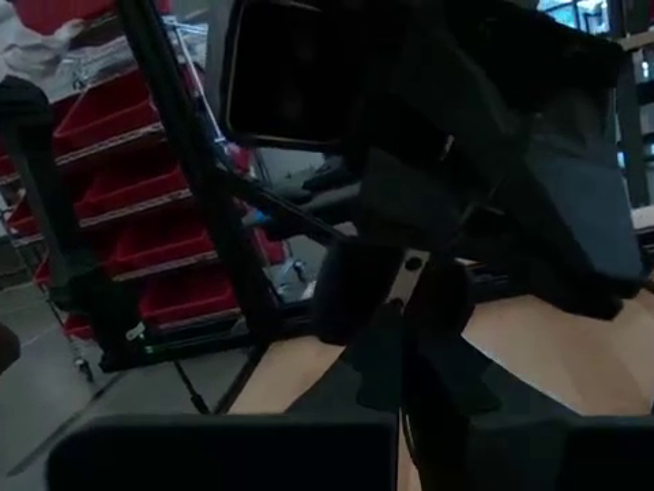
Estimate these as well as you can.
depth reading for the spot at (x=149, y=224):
233.3 centimeters
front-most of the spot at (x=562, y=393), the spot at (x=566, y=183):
the spot at (x=566, y=183)
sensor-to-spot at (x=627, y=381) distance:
31.7 centimeters
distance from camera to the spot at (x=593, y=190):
8.8 centimeters
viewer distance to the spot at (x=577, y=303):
8.0 centimeters
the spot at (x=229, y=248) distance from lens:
54.6 centimeters
